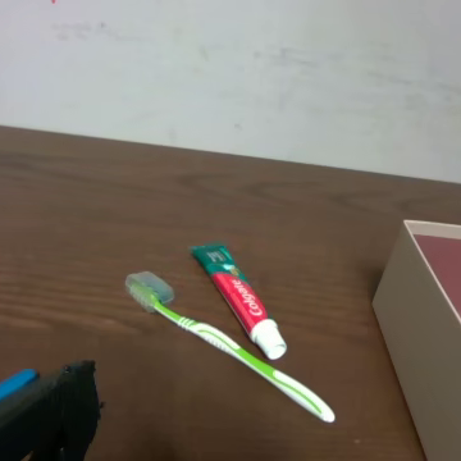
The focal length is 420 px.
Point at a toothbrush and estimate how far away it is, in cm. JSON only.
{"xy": [150, 290], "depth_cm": 32.5}
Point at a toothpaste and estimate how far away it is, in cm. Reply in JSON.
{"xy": [213, 256], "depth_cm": 37.6}
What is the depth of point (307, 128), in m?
0.592
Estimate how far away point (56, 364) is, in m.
0.271
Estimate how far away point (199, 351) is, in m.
0.301
